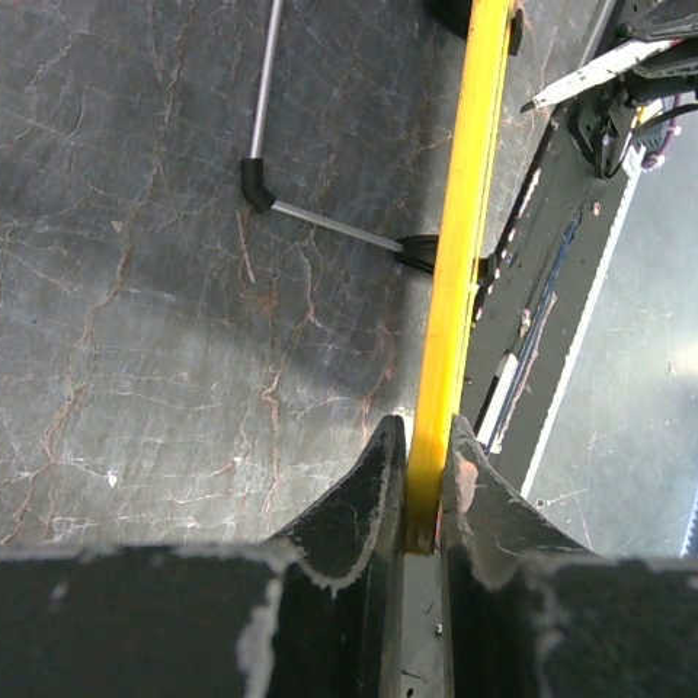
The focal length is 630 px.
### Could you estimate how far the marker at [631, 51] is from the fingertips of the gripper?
8 inches.

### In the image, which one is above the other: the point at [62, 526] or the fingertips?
The fingertips.

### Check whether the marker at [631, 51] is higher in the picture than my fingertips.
Yes.

